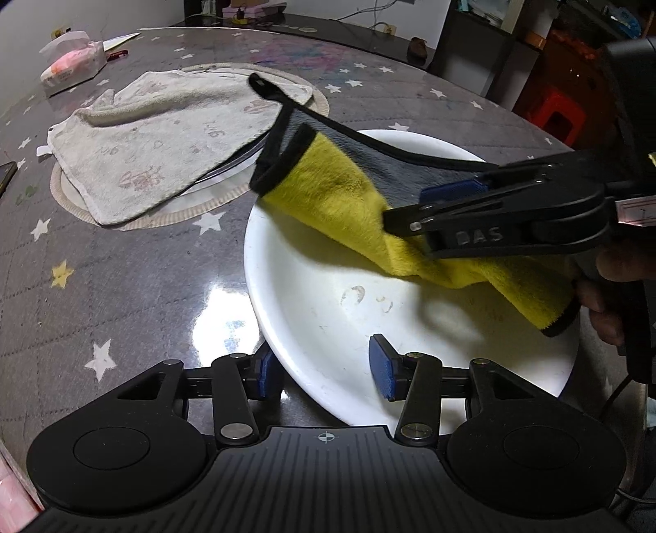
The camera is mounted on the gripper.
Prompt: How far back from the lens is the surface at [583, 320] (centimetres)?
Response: approx. 20.2 centimeters

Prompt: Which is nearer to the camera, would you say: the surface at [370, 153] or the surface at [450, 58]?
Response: the surface at [370, 153]

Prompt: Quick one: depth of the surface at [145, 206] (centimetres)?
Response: approx. 20.8 centimeters

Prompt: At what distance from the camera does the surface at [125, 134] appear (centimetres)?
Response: approx. 26.1 centimeters

